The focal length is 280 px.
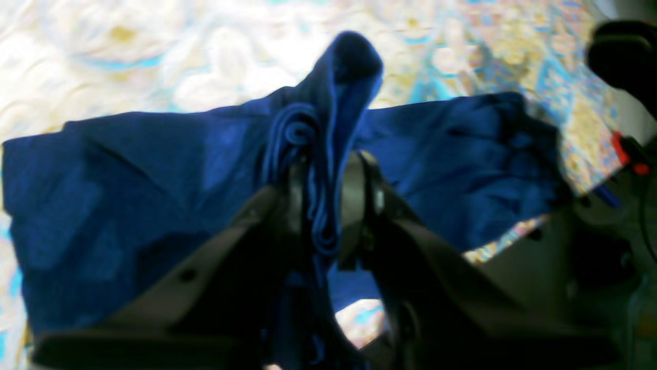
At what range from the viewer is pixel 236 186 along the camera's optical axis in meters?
0.178

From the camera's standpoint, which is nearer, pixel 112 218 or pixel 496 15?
pixel 112 218

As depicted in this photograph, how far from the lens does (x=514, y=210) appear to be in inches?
12.33

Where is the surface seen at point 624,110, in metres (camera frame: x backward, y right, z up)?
(-0.479, 0.510, 0.135)

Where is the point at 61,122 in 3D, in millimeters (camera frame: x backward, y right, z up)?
(-153, -152, 36)

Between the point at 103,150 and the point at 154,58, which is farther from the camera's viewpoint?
the point at 154,58

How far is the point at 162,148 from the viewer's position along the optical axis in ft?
0.535

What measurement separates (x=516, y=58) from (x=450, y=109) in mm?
160

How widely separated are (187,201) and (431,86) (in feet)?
0.827

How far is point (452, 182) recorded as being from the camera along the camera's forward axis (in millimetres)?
263

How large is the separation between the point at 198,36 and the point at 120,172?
0.105 m

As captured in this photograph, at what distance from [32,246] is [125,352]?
0.155 metres

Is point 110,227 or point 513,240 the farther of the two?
point 513,240

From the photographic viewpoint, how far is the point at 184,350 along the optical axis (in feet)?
0.128

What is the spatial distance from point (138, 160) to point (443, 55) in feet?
0.977

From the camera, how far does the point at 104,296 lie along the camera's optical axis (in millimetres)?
146

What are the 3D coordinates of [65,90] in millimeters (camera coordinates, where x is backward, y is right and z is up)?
(-155, -152, 55)

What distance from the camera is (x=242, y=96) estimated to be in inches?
7.87

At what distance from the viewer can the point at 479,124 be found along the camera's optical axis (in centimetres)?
30.1

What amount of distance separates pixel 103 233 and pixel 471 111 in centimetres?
32.7

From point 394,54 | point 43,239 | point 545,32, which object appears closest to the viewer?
point 43,239

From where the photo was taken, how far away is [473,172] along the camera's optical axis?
0.281 meters

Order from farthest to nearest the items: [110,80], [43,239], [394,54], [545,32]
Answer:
1. [545,32]
2. [394,54]
3. [110,80]
4. [43,239]
